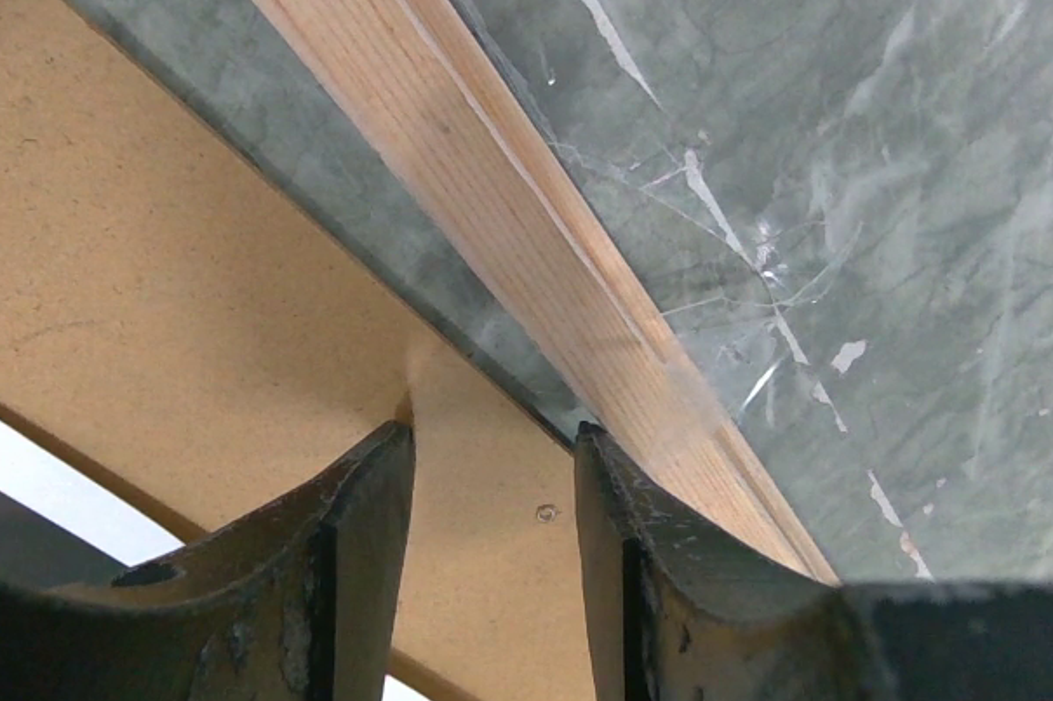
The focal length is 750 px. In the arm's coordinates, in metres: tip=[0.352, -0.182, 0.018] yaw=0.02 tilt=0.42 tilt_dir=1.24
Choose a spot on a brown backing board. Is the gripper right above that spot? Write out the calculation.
Brown backing board: at (33, 223)
Going straight down, the gripper lands at: (486, 412)
Offset right in the picture ≈ -0.075 m
Offset up in the picture ≈ 0.045 m
Picture right, in the arm's axes = (cos(yaw), sin(yaw)) = (cos(0.02), sin(0.02)) = (1.000, 0.020)
Picture up, in the arm's axes = (-sin(yaw), cos(yaw)) = (-0.020, 1.000)
Move = offset right × picture right + offset up × picture up = -0.075 × (1.000, 0.020) + 0.045 × (-0.020, 1.000) = (-0.076, 0.043) m
Target = tip + move = (0.352, -0.182) + (-0.076, 0.043) = (0.276, -0.139) m
Length of the move = √((-0.076)² + 0.043²) = 0.087 m
Lined up (within 0.02 m)? 0.087 ≥ 0.02, so no
